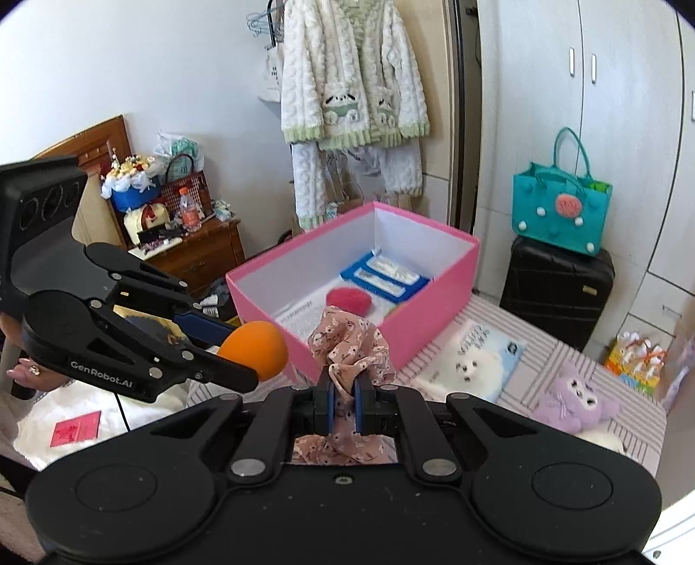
sensor-to-purple plush toy at (577, 399) distance - 11.2 in
Euclidean distance the purple plush toy at (577, 399) to the floral scrunchie at (352, 347) - 12.4 in
the surface at (382, 509) depth - 1.8 in
measured depth of the floral scrunchie at (352, 347) - 5.3 in
